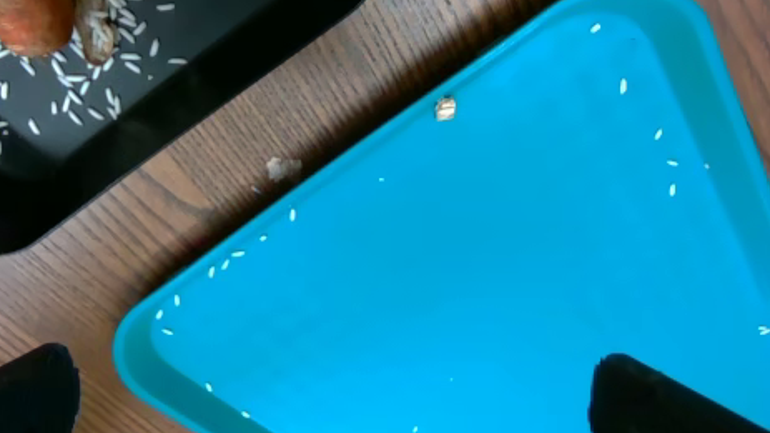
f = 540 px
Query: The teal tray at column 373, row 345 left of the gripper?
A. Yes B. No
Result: B
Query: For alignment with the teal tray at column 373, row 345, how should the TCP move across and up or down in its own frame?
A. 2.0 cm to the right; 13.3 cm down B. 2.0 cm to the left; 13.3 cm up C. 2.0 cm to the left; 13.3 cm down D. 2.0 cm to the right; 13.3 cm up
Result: A
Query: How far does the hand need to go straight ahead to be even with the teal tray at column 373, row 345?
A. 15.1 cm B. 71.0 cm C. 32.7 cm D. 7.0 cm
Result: A
